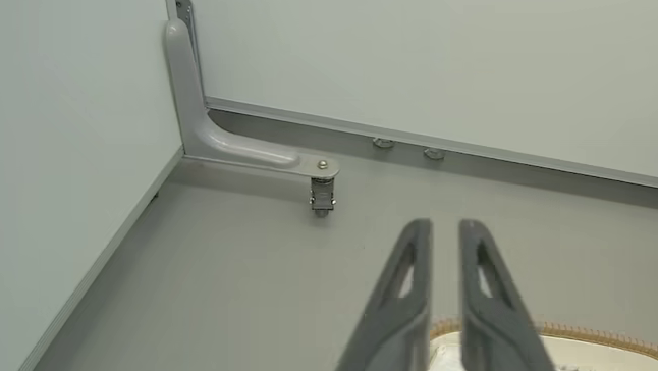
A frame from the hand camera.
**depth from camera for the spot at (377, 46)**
That's 794 mm.

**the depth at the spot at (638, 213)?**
839 mm, roughly.

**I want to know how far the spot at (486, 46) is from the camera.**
It's roughly 749 mm from the lens.

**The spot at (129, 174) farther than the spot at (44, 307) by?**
Around 140 mm deeper.

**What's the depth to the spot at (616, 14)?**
That's 673 mm.

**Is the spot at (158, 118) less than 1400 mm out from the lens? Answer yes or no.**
Yes.

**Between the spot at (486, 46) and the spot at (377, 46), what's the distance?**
Approximately 168 mm.

